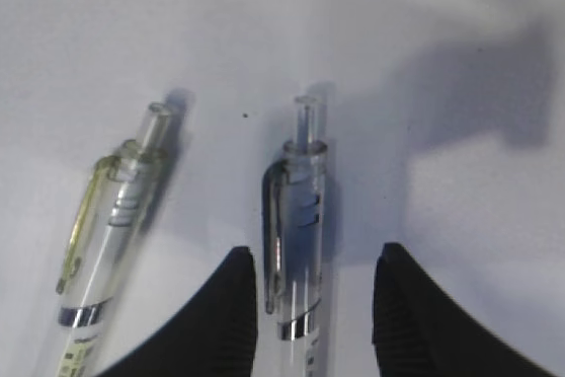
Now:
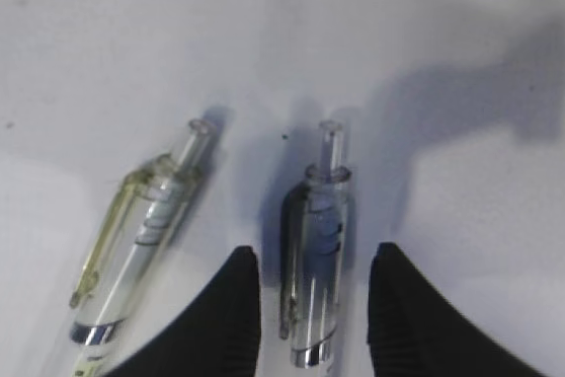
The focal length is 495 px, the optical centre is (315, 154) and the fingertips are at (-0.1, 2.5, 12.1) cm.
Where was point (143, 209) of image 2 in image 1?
[113, 191]
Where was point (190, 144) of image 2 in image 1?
[152, 126]
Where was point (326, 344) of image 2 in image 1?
[310, 315]
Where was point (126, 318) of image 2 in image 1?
[109, 299]
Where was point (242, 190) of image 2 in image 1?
[213, 169]
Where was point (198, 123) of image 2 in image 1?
[159, 106]
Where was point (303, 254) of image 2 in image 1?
[283, 228]
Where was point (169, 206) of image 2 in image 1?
[138, 186]
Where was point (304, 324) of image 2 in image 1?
[288, 297]
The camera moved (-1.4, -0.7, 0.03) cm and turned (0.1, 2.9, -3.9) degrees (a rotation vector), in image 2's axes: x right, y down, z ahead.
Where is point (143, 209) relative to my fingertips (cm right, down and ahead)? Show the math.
Match in image 1: (113, 191)
Lens distortion: small
Without the rotation = (113, 191) rotated by (-0.1, -2.9, 3.9) degrees = (81, 178)
Disparity in x = 81 - 143 = -62 px
Pixels from centre = 81 - 315 = -234 px
Depth = (focal length * move right - pixels from centre * move ahead) / disparity = (495 * (-1.4) - (-234) * 0.03) / (-62) = (-693 - (-7.02)) / (-62) = -685.98 / (-62) = 11.1 cm
Right of the camera = (x - centre x) * depth / focal length = (143 - 315) * 11.1 / 495 = -3.9 cm
Down from the camera = (y - centre y) * depth / focal length = (209 - 154) * 11.1 / 495 = 1.2 cm
From the fingertips = (right, down, depth) - fingertips = (-3.9, 1.2, 11.1) - (-0.1, 2.5, 12.1) = (-3.8, -1.3, -1.0) cm
Would the fingertips close on that exact spot? maybe
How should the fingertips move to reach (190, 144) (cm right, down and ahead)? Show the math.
Match in image 1: (152, 126)
Lens distortion: small
Without the rotation = (152, 126) rotated by (-0.1, -2.9, 3.9) degrees = (126, 114)
Disparity in x = 126 - 190 = -64 px
Pixels from centre = 126 - 315 = -189 px
Depth = (focal length * move right - pixels from centre * move ahead) / disparity = (495 * (-1.4) - (-189) * 0.03) / (-64) = (-693 - (-5.67)) / (-64) = -687.33 / (-64) = 10.7 cm
Right of the camera = (x - centre x) * depth / focal length = (190 - 315) * 10.7 / 495 = -2.7 cm
Down from the camera = (y - centre y) * depth / focal length = (144 - 154) * 10.7 / 495 = -0.2 cm
From the fingertips = (right, down, depth) - fingertips = (-2.7, -0.2, 10.7) - (-0.1, 2.5, 12.1) = (-2.6, -2.7, -1.4) cm
Would the fingertips close on that exact spot? no
